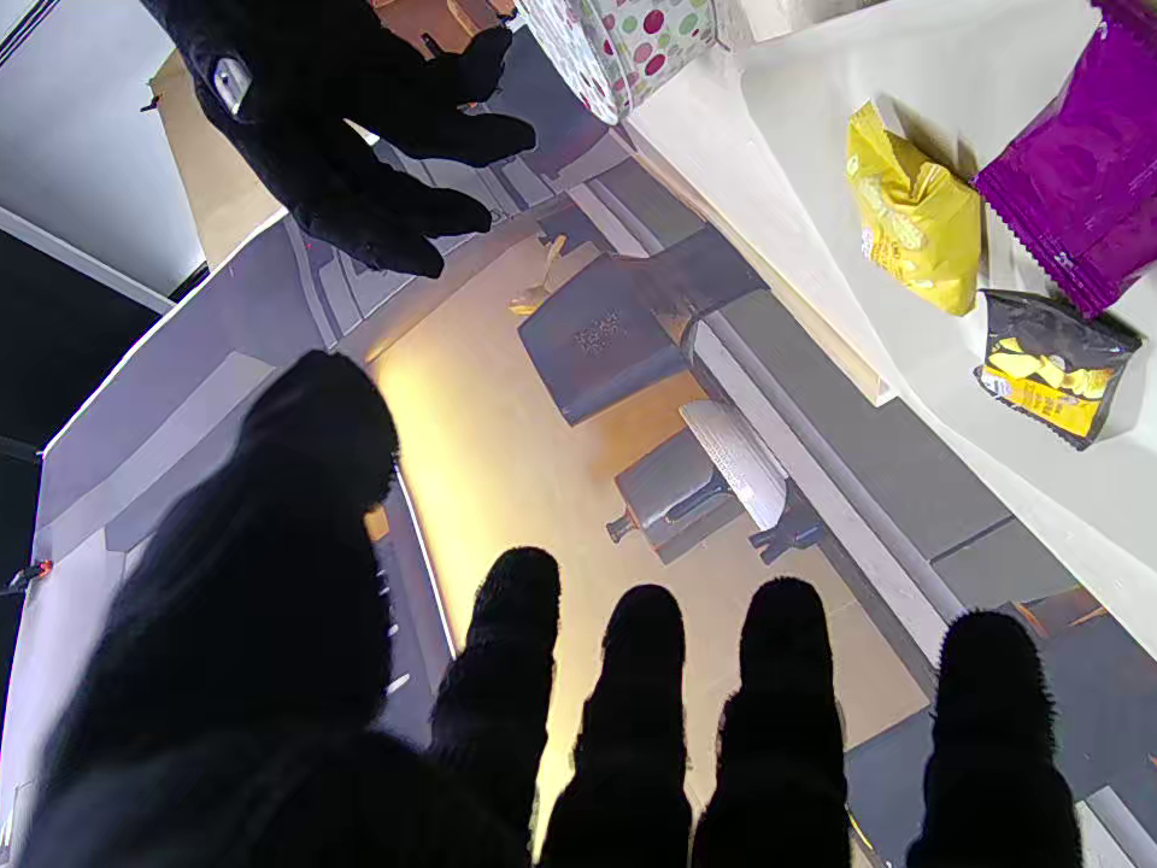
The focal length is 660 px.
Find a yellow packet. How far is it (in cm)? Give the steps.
Pixel: (917, 218)
Opposite edges: (845, 158), (980, 275)
Size in the image = sqrt((980 - 845)^2 + (275 - 158)^2) = 179 px
True size ≈ 7.4 cm
Distance from the camera = focal length * true size / size in the image = 660 * 7.4 / 179 = 27.3 cm
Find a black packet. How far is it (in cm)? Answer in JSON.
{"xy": [1053, 369], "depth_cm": 25.1}
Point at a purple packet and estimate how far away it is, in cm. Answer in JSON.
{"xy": [1149, 146], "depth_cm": 15.5}
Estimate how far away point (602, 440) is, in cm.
66.0
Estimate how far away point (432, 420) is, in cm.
76.9
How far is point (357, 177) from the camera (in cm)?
30.9
